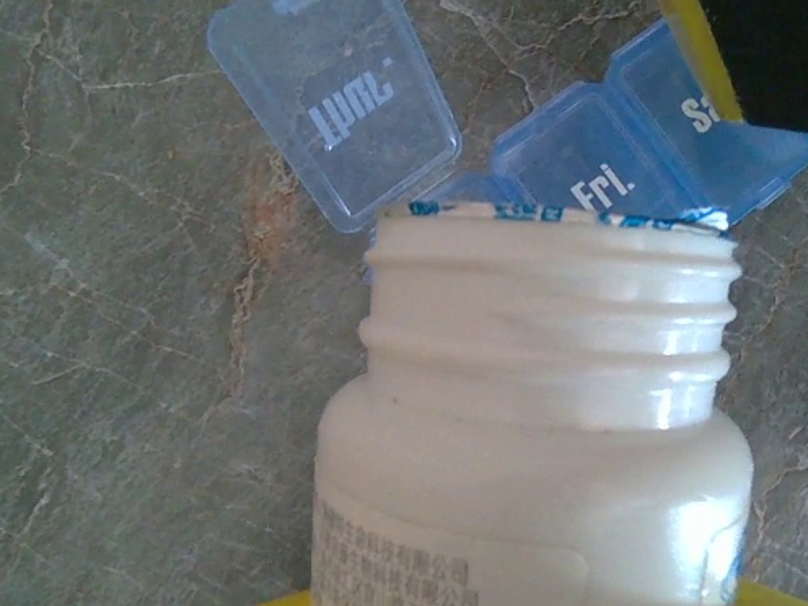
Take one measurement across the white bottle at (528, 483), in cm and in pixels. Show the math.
Physical size ~ 4.3 cm
Opposite edges: (315, 478), (750, 490)
Size in pixels = sqrt((750 - 315)**2 + (490 - 478)**2) = 435 px
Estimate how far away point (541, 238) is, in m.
0.05
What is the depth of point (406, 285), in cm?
5.9
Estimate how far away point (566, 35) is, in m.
0.14
